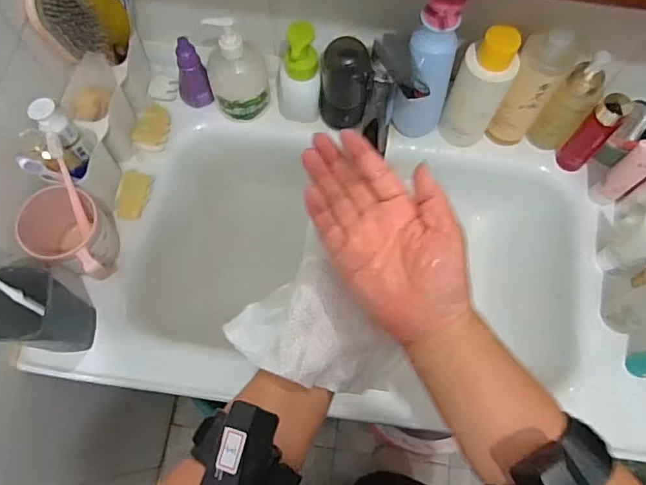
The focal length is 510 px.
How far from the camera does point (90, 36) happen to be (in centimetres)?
60.6

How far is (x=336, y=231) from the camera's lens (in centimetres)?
37.2

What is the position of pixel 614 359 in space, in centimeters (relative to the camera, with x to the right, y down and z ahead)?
(37.8, 15.1, 65.7)

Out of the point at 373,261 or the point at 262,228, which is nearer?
the point at 373,261

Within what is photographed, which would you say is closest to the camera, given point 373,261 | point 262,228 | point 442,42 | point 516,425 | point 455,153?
point 516,425

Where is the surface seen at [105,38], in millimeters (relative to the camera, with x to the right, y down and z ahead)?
(-276, -259, 645)

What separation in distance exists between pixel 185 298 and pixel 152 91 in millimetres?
313

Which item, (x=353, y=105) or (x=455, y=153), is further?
(x=455, y=153)

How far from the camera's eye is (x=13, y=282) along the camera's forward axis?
1.798 ft

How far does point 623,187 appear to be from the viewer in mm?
654

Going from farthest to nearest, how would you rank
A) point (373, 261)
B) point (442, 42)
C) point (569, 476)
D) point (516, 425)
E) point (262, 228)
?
point (262, 228)
point (442, 42)
point (373, 261)
point (516, 425)
point (569, 476)

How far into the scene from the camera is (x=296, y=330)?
1.254 ft

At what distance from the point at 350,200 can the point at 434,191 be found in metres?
0.062

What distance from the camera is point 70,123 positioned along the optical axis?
2.028 feet

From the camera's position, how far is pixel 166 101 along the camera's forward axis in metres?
0.748

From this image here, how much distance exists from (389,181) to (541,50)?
0.360m

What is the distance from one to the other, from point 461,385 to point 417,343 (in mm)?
39

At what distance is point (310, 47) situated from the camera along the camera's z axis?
670 millimetres

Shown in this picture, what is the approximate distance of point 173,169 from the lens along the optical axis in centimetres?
74.6

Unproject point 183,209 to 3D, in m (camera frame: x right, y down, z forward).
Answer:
(-0.209, -0.050, 0.758)

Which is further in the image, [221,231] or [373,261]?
[221,231]

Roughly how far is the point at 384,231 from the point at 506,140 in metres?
0.466

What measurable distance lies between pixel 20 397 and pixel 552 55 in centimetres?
79.8
